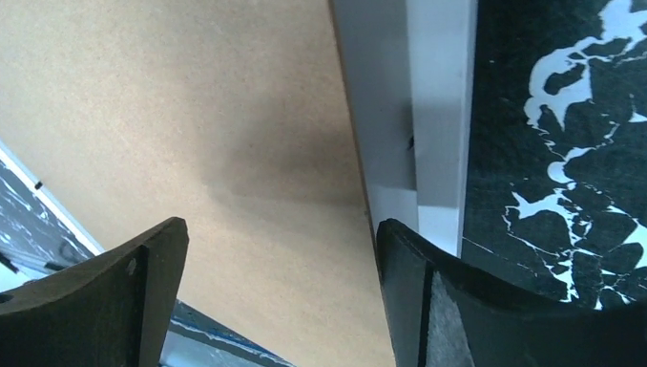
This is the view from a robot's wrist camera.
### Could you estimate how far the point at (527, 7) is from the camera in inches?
4.2 inches

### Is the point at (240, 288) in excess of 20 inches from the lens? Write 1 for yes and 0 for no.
0

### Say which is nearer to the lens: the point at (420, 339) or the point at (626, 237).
the point at (420, 339)

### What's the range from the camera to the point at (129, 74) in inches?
5.3 inches

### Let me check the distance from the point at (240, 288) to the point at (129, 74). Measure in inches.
5.4 inches

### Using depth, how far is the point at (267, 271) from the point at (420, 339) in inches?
4.2 inches

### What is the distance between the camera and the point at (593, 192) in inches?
5.6 inches

